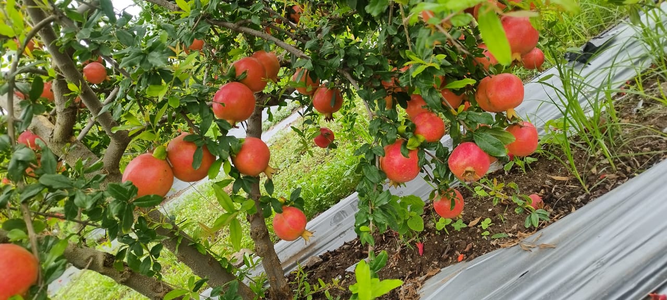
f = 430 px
What gripper opening do I need for the green leaf @ x=494, y=35? In centimeters, please.
The span of the green leaf @ x=494, y=35 from edge to edge is 2.3 centimeters.
Let me know whether the red pomegranate @ x=149, y=175 exceeds 4.7 centimeters in width. (yes/no)
Yes
Which of these two is further from the camera: the red pomegranate @ x=149, y=175, the green leaf @ x=494, y=35?
Of the red pomegranate @ x=149, y=175 and the green leaf @ x=494, y=35, the more distant from the viewpoint is the red pomegranate.
What length does the green leaf @ x=494, y=35 have? In centimeters, please.
The overall length of the green leaf @ x=494, y=35 works out to 6.2 centimeters.
